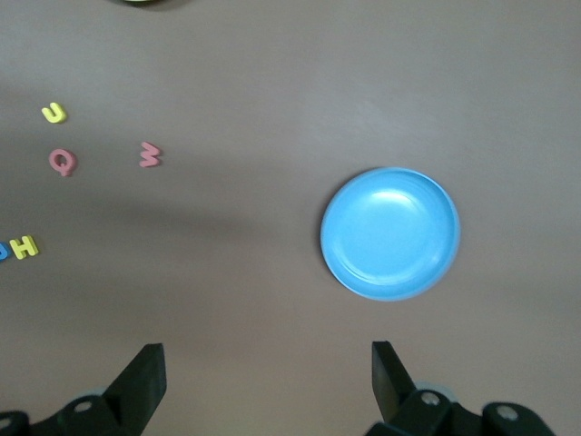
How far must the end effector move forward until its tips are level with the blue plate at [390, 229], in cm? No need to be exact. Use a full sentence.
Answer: Ignoring sideways offset, the blue plate at [390, 229] is ahead of the fingertips along the approach axis by 36 centimeters.
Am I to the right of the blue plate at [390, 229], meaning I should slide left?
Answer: no
